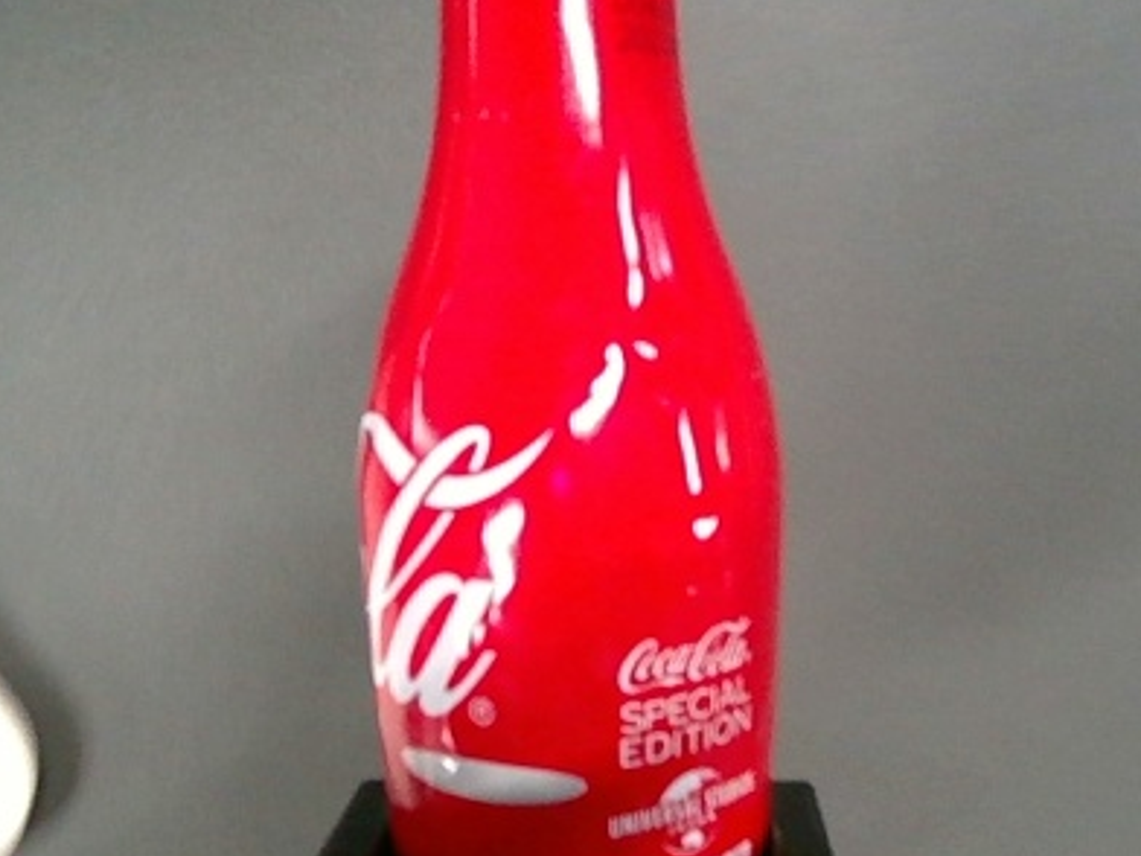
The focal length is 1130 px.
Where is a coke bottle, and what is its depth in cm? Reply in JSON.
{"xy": [566, 467], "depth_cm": 10.9}
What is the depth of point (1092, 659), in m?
0.351
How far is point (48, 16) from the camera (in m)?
0.288
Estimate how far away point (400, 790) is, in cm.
12.6
